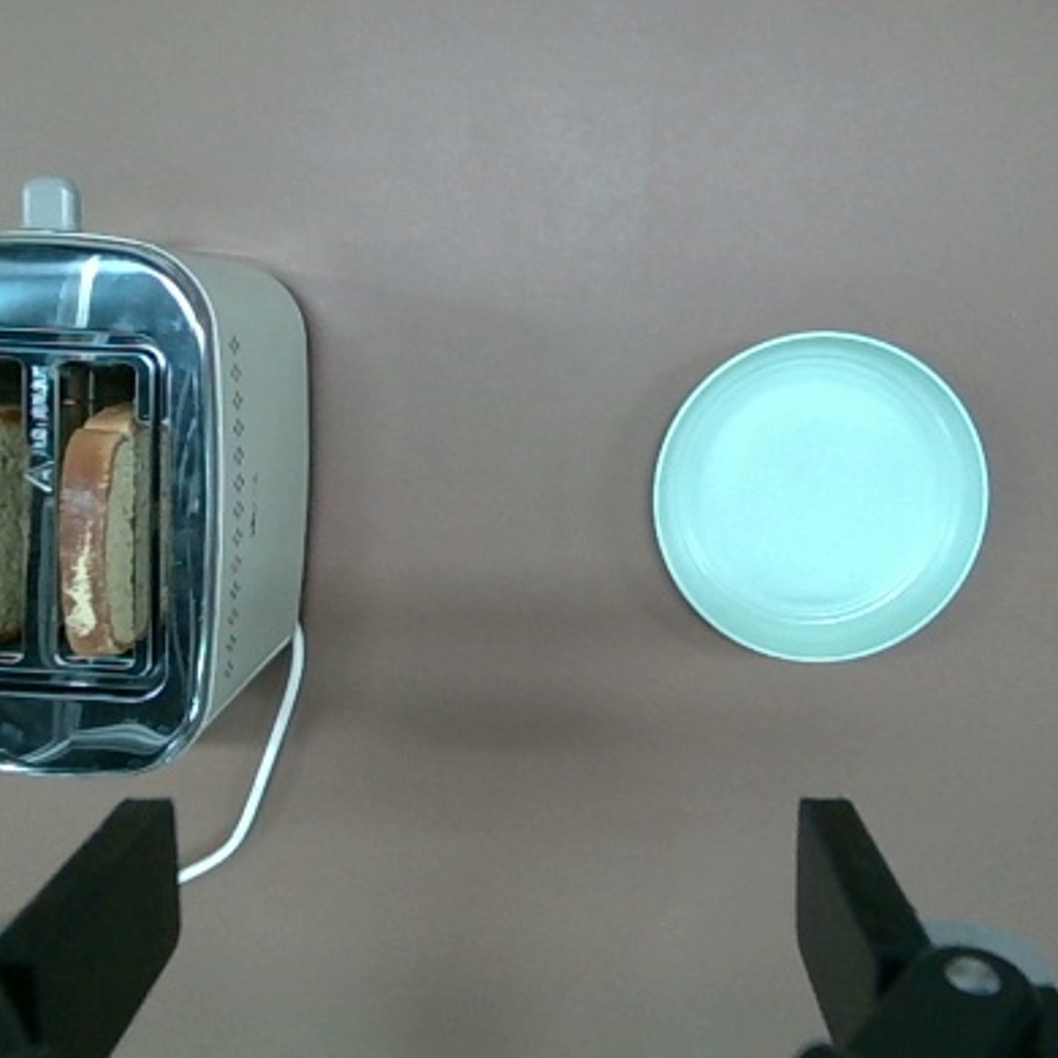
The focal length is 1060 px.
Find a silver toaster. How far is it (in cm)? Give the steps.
Pixel: (55, 324)
Opposite edges: (96, 237), (96, 771)
Apparent span = 771 - 237 = 534 px
True span ~ 24.4 cm
Depth = focal length * true span / apparent span = 1060 * 24.4 / 534 = 48.4 cm
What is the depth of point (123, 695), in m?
0.479
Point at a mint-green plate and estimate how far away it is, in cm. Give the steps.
Pixel: (823, 473)
Opposite edges: (655, 496), (986, 496)
Apparent span = 986 - 655 = 331 px
True span ~ 19.8 cm
Depth = focal length * true span / apparent span = 1060 * 19.8 / 331 = 63.4 cm
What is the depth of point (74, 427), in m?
0.478
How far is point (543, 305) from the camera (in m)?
0.639
